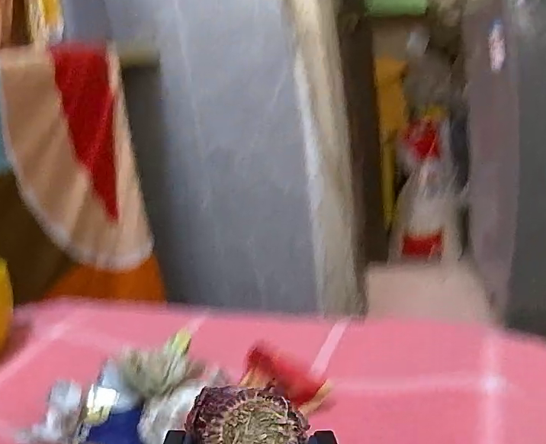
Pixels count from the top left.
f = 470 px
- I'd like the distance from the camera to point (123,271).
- Roughly 54.2cm.
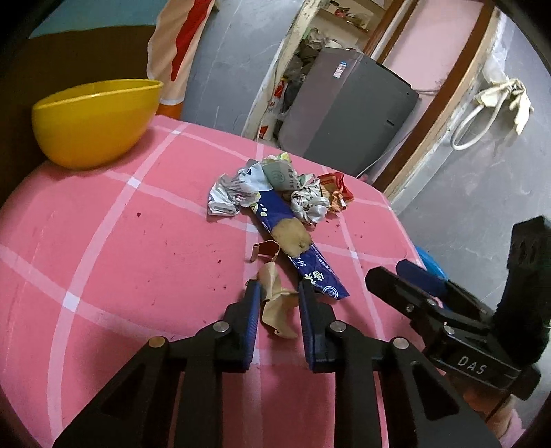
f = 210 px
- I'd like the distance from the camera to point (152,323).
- Roughly 8.5cm.
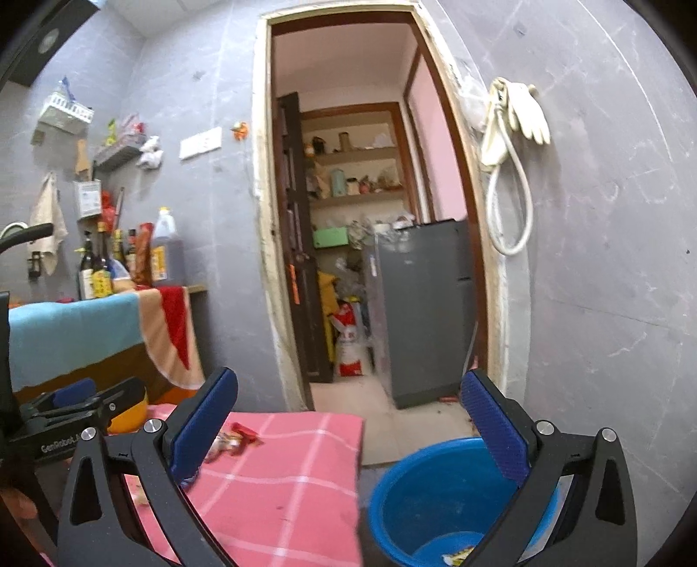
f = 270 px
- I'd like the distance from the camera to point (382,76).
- Roughly 162.2cm.
